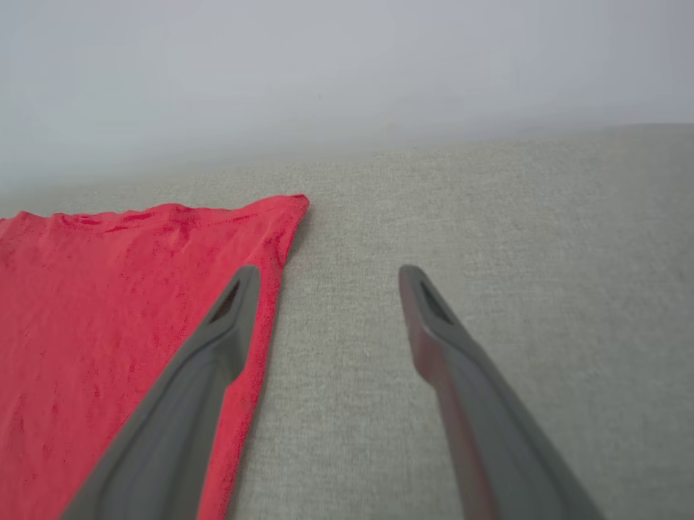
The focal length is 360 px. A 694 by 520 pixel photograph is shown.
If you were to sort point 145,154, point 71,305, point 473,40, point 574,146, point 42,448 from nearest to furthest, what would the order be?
point 42,448 < point 71,305 < point 574,146 < point 473,40 < point 145,154

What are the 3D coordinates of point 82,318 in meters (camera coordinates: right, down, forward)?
(-0.195, 0.043, 0.242)

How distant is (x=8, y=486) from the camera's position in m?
0.180

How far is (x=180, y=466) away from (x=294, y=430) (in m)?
0.140

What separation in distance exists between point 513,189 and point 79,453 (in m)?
0.343

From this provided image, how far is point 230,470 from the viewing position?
17.3 centimetres

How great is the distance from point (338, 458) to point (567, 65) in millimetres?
468

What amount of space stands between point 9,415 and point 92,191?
23.5 centimetres

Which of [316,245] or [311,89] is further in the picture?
[311,89]

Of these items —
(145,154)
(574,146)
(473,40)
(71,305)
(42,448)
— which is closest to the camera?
(42,448)

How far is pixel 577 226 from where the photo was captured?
25.4 cm

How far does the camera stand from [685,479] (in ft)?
0.536

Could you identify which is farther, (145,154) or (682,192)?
(145,154)

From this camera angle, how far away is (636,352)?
19.9 cm

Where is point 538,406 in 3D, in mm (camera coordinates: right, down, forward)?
(99, 75, 186)

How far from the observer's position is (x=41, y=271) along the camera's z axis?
0.277m

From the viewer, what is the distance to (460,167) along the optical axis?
1.003 ft

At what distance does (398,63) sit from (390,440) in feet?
1.297

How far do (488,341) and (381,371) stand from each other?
0.064m

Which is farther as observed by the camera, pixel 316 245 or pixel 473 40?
pixel 473 40

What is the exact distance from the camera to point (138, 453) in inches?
2.22

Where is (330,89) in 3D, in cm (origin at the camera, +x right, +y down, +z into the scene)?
(-2.1, -21.3, 43.4)

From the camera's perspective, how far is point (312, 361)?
0.208 m
